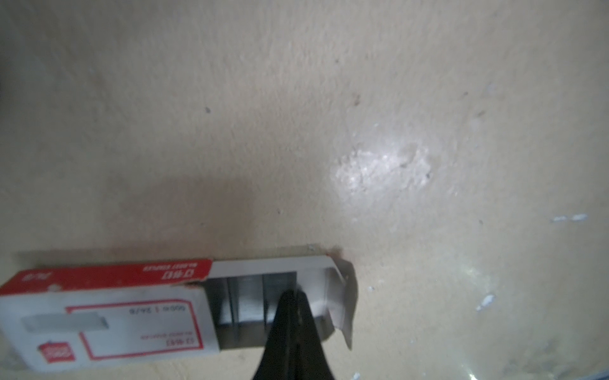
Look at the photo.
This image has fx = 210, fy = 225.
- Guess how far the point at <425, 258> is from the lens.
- ~0.093 meters
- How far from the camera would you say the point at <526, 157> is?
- ~0.078 meters
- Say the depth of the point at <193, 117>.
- ~0.065 meters
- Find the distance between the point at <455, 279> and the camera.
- ~0.099 meters
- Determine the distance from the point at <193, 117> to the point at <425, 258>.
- ~0.105 meters
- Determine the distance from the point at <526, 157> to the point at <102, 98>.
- ~0.142 meters
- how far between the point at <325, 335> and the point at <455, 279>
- ~0.065 meters
